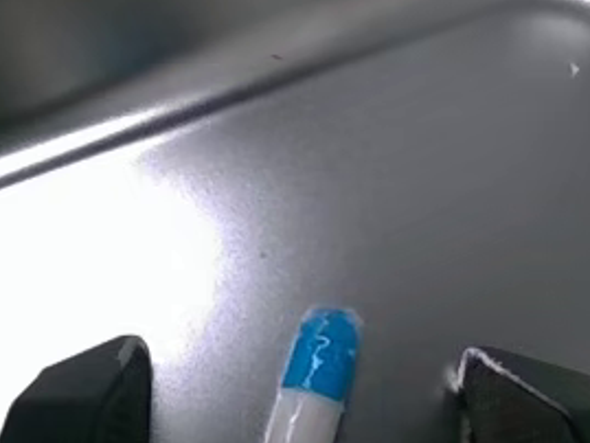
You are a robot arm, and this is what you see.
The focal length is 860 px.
- Between the blue-white capsule at (310, 413) and the surface at (71, 73), how far is it?
- 0.052 metres
- Tell me how far into the scene the blue-white capsule at (310, 413) sits, measured from the camera.
- Roughly 0.099 metres from the viewpoint.
- distance camera the surface at (310, 51)
- Depth: 0.121 metres.
- Which object has the greater depth, the surface at (196, 20) or the surface at (110, 424)?
- It would be the surface at (196, 20).
- What depth would a depth sensor at the camera report for the surface at (297, 27)?
- It's roughly 0.119 metres from the lens.
- Of the surface at (520, 123) and the surface at (286, 389), which one is farther from the camera?
- The more distant is the surface at (520, 123).
